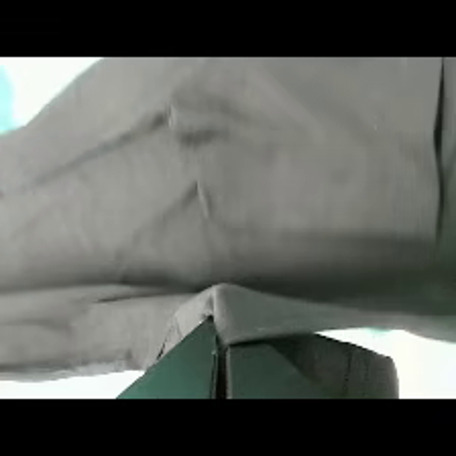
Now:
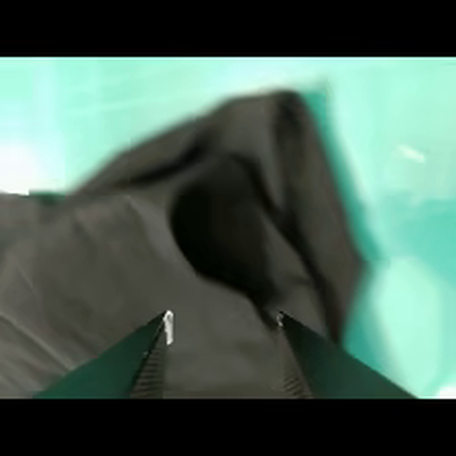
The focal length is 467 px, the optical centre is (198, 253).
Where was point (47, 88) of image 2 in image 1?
out of view
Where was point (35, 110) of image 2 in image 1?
out of view
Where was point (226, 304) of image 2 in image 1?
out of view
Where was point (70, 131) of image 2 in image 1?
out of view
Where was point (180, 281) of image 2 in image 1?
out of view
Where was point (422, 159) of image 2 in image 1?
out of view
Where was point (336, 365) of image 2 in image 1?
on the gripper
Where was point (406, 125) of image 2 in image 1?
out of view
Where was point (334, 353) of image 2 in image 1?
on the gripper
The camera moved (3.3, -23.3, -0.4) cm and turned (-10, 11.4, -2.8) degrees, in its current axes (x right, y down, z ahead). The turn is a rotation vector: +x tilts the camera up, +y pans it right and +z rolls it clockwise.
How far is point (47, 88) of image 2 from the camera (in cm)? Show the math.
Same point in image 1: out of view, so can't triangulate
Depth by eye ≈ 30.5 cm
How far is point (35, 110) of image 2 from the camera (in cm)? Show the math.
Same point in image 1: out of view, so can't triangulate
Depth by eye ≈ 31.4 cm
